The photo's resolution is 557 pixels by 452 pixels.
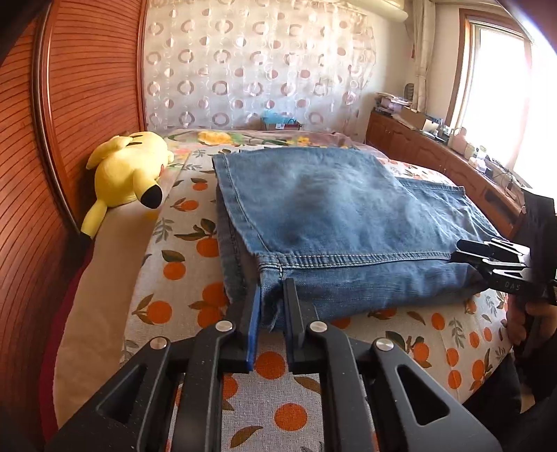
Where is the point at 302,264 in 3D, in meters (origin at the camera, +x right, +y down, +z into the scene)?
(0.019, 0.020, 0.135)

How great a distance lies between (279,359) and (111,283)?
42.9cm

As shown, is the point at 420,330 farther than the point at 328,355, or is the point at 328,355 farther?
the point at 420,330

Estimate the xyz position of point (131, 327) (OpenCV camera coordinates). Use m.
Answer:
(-0.105, 0.069, 0.123)

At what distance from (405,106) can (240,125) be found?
157.6cm

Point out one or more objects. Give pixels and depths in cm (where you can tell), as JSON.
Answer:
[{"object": "bed sheet", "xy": [195, 250], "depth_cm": 18.5}, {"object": "yellow plush toy", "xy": [129, 170], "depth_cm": 45.6}, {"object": "wooden headboard", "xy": [70, 104]}, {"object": "low wooden cabinet", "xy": [435, 153], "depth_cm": 119.7}]

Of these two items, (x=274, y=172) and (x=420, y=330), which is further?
(x=274, y=172)

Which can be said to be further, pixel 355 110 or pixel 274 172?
pixel 355 110

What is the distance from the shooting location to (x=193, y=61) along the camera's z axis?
1.29m

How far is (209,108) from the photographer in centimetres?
162.6

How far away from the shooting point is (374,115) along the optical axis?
181.4cm

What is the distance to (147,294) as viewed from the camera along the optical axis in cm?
14.6

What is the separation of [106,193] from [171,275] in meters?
0.49

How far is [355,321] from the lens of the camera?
0.15m

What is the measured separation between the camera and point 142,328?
0.12 metres

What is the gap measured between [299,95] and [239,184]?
194.4 centimetres

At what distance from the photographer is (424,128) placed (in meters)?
1.28

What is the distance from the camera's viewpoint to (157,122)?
1581mm
